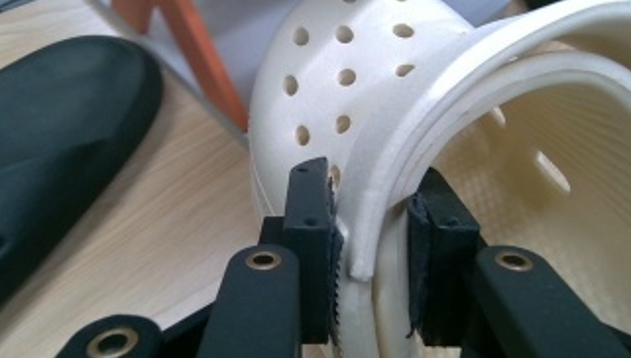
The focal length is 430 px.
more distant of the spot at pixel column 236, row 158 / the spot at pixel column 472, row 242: the spot at pixel column 236, row 158
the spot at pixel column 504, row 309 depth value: 60 mm
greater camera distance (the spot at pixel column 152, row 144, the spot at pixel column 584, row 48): the spot at pixel column 152, row 144
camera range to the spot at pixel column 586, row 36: 91 mm
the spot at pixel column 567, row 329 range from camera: 55 mm
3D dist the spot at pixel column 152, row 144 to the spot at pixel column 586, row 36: 214 mm
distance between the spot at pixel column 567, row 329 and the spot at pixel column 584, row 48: 68 mm
